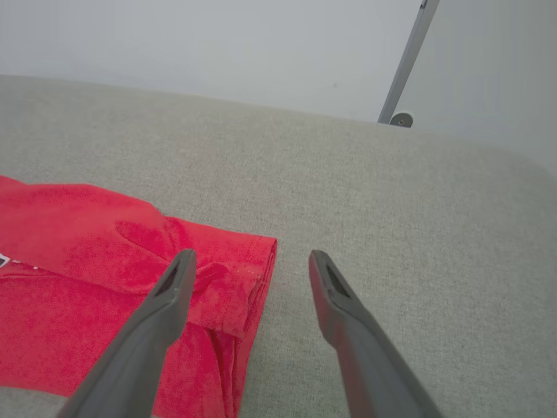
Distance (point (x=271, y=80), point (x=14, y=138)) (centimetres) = 46
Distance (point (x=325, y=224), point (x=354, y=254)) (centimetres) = 3
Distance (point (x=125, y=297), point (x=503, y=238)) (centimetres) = 32
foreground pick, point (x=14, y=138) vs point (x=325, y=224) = point (x=325, y=224)
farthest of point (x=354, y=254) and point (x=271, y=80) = point (x=271, y=80)
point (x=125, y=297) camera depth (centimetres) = 19
